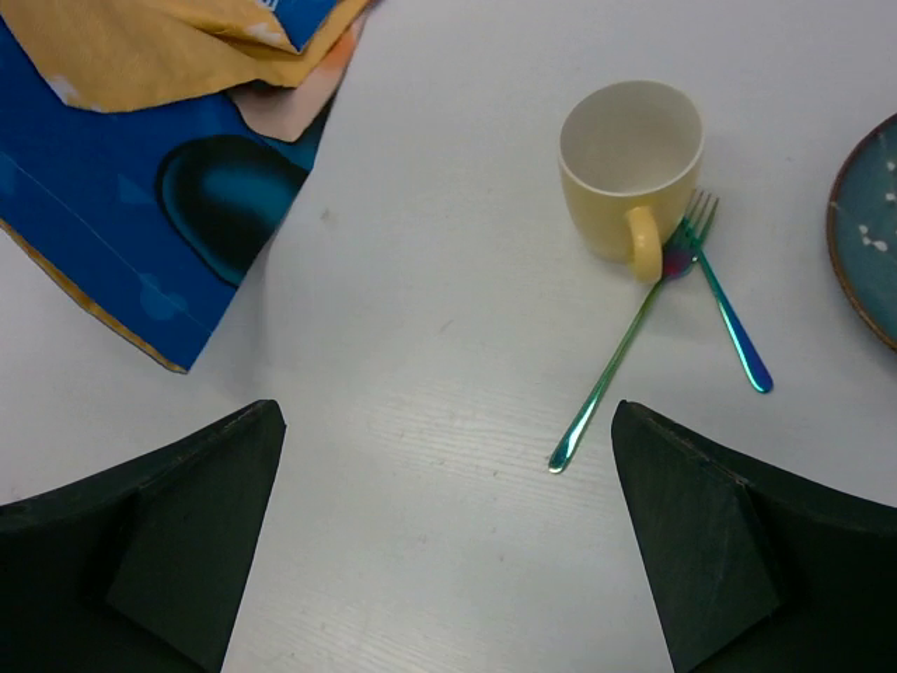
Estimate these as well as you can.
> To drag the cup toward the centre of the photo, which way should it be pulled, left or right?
left
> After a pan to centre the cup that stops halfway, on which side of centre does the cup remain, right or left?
right
